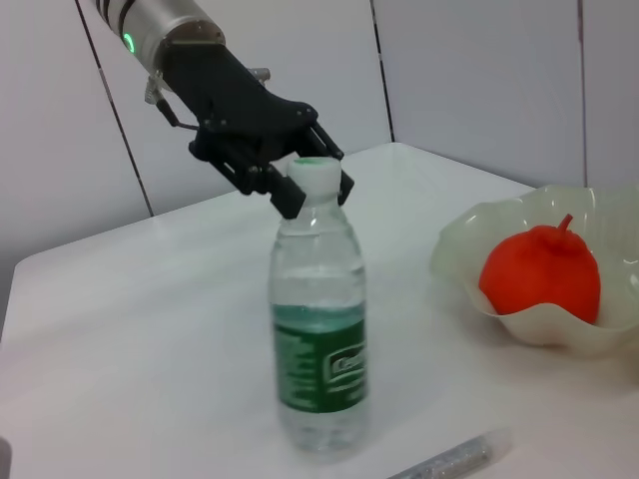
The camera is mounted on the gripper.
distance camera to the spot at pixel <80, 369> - 21.2 inches
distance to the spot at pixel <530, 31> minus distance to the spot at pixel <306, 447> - 9.7 inches
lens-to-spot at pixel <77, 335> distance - 23.5 inches
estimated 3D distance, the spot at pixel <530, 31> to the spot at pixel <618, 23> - 4.4 inches
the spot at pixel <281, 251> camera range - 13.9 inches
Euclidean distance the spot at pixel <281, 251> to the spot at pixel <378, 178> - 20.2 inches
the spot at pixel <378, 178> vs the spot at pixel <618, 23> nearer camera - the spot at pixel <618, 23>
